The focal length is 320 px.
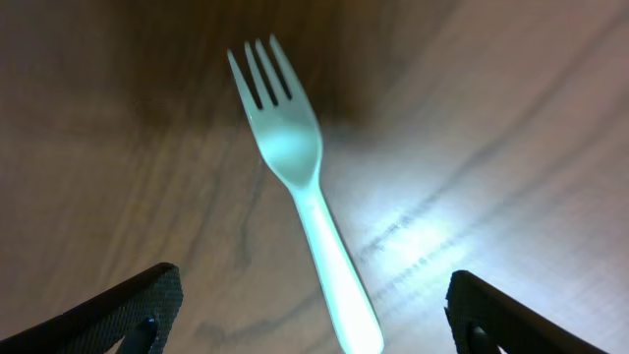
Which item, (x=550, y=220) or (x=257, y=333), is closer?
(x=550, y=220)

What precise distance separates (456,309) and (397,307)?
7.1 cm

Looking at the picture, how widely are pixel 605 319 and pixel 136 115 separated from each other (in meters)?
0.237

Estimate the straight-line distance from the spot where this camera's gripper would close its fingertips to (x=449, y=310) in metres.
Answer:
0.042

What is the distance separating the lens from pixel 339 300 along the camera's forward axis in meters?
0.153

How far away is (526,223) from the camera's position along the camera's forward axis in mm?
139

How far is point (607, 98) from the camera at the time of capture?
0.120 meters

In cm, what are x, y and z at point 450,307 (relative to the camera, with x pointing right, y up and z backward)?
(4.2, -3.9, -9.5)

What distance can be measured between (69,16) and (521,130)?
0.581 feet

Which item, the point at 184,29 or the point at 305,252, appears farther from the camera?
the point at 305,252

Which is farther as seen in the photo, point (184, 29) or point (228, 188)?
point (228, 188)

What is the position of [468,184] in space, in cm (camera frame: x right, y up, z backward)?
(6.6, -0.4, -13.4)

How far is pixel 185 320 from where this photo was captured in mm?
164

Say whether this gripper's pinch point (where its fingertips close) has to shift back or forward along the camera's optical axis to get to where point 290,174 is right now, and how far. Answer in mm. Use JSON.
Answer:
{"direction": "forward", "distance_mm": 37}

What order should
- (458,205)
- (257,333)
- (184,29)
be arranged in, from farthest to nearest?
(257,333) > (458,205) > (184,29)

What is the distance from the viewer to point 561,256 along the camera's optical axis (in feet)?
0.474

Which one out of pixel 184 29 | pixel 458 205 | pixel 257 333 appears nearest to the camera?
pixel 184 29

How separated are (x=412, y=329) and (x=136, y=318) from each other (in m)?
0.134

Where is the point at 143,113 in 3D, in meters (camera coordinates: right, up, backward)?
(-0.067, 0.025, -0.127)

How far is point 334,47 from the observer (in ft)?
0.385

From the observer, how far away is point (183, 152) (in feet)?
0.435

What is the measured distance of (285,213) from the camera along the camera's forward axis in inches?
5.55

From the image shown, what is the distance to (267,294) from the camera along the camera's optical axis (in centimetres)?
15.6

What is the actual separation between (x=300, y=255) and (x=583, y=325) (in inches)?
5.75

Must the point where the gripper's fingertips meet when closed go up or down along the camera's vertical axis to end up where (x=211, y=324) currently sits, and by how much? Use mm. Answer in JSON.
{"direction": "down", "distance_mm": 42}

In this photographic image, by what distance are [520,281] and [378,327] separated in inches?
2.79

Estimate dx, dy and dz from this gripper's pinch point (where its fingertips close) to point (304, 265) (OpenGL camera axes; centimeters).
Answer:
(-0.3, -0.7, -5.5)
